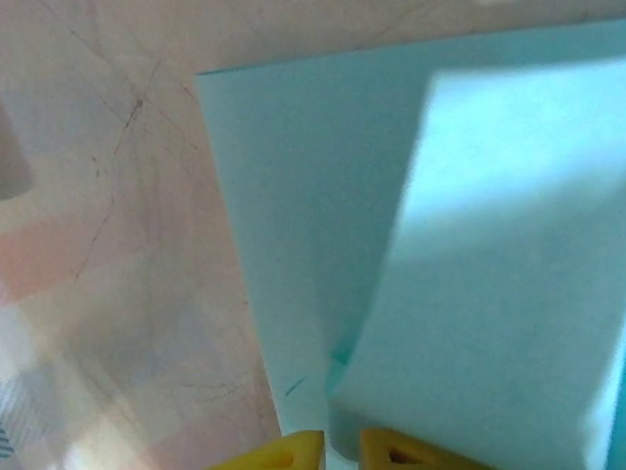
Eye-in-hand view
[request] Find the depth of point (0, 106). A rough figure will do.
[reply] ~0.18 m
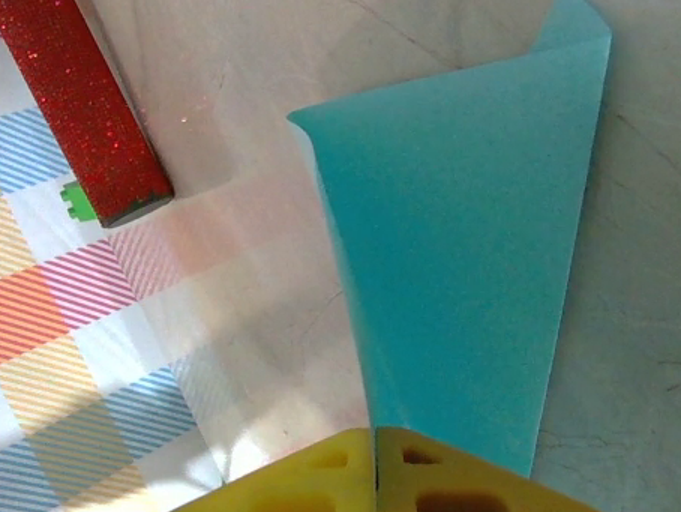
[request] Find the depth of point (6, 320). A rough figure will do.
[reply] ~0.68 m
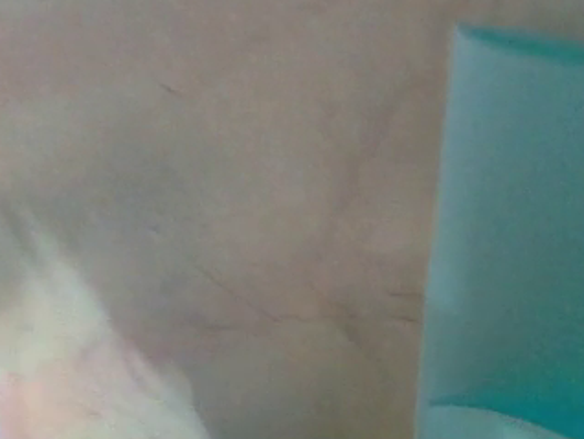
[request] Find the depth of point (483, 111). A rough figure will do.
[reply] ~0.10 m
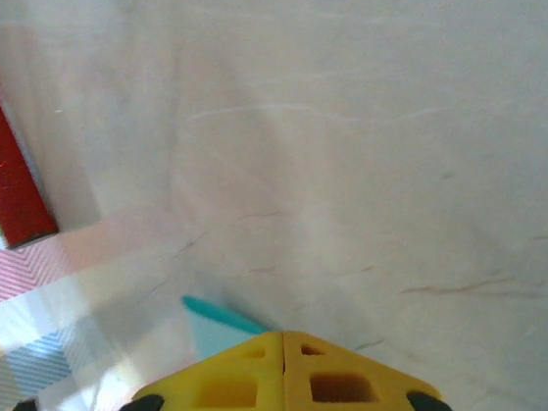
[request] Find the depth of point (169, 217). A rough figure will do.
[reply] ~0.15 m
